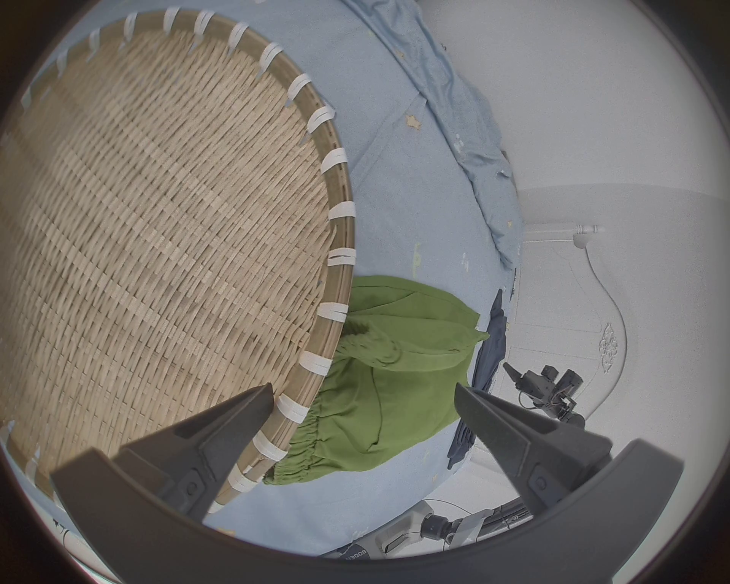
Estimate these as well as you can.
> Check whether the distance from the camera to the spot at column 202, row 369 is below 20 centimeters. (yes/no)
Yes.
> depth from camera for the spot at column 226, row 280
11.6 centimeters.
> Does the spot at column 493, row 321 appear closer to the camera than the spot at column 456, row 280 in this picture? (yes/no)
No.
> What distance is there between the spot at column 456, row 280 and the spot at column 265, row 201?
36.5 centimeters.
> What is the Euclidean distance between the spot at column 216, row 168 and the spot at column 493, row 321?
76.9 centimeters.
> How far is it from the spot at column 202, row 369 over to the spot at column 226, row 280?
6.3 centimeters.
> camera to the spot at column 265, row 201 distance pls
13.0 centimeters.
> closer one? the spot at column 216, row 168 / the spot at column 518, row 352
The spot at column 216, row 168.
